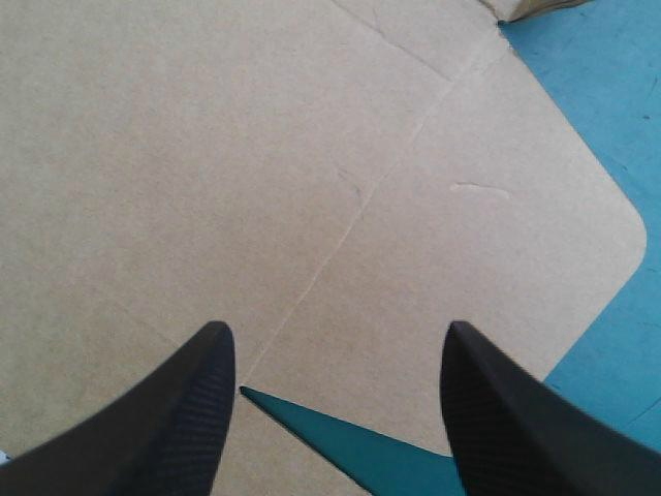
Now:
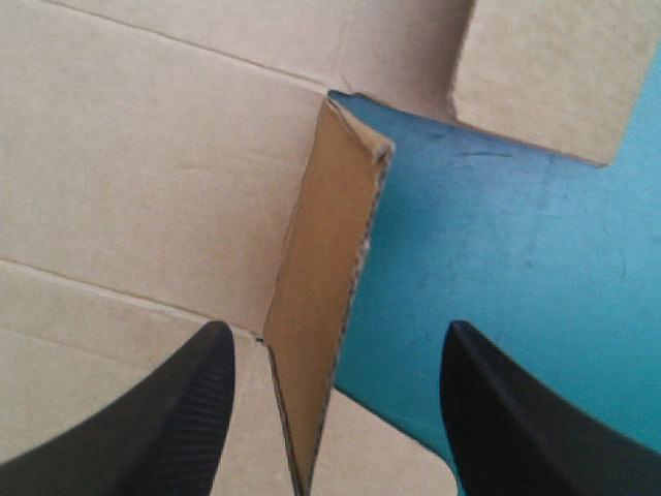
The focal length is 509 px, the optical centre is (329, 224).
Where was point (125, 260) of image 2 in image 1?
out of view
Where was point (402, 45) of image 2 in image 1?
out of view
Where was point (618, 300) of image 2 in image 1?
out of view
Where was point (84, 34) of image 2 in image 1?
out of view
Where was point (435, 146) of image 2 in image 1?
out of view
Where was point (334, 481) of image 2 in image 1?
[519, 224]
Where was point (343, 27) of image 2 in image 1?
out of view
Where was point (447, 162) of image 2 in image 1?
out of view
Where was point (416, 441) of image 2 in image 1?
[628, 204]
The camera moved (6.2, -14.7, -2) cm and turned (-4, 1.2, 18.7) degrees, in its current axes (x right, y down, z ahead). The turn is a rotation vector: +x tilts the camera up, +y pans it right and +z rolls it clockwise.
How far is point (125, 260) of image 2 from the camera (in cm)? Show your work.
In image 1: out of view, so can't triangulate
Depth by eye: about 20.2 cm
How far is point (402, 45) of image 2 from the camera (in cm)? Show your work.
In image 1: out of view, so can't triangulate
Depth by eye: about 18.0 cm
